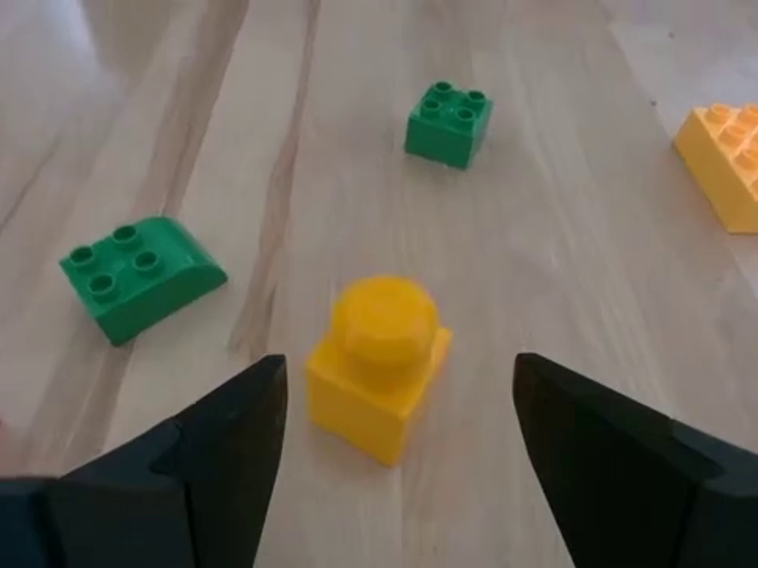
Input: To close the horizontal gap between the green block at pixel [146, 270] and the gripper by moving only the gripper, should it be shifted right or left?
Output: left
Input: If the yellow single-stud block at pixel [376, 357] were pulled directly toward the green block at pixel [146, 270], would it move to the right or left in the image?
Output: left
